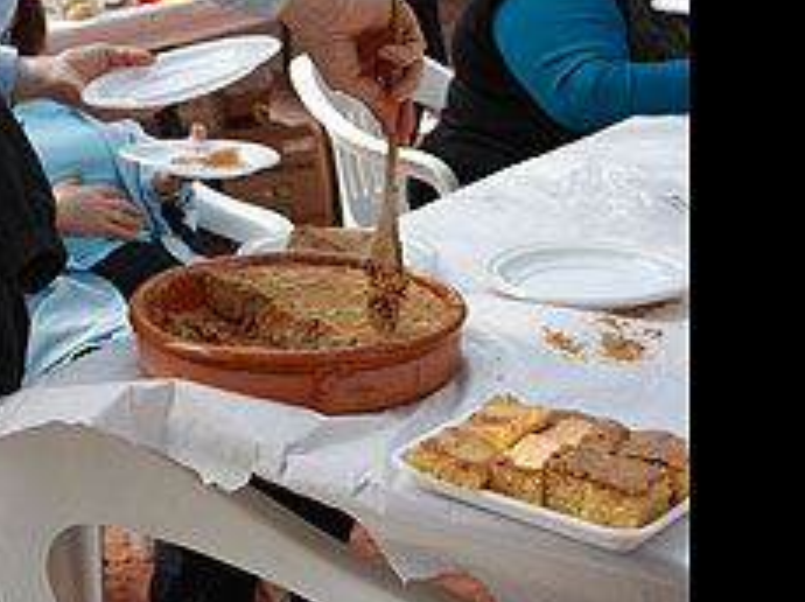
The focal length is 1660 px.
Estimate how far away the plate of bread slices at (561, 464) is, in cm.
139.8
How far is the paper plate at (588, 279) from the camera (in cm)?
199.8
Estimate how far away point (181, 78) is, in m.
2.468
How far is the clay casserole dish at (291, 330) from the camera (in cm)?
161.4
